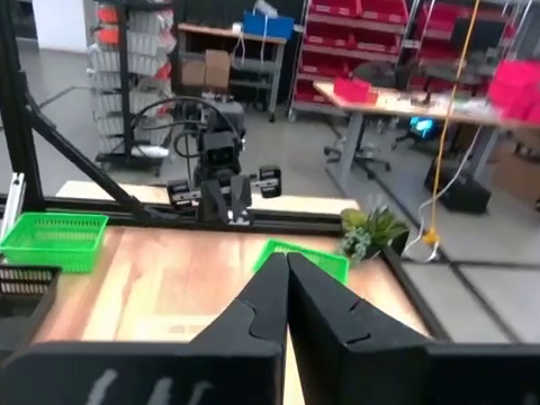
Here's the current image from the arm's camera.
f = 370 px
1. Depth estimate for the spot at (x=86, y=144), please. In meters, please. Reply in plain English.
The camera is 2.85 metres from the spot at (x=86, y=144).
2. Depth estimate for the spot at (x=491, y=171), please. In meters, please. Reply in plain English.
The camera is 3.28 metres from the spot at (x=491, y=171).
3. Depth estimate for the spot at (x=210, y=273), please. In meters, please. Reply in plain English.
The camera is 0.64 metres from the spot at (x=210, y=273).
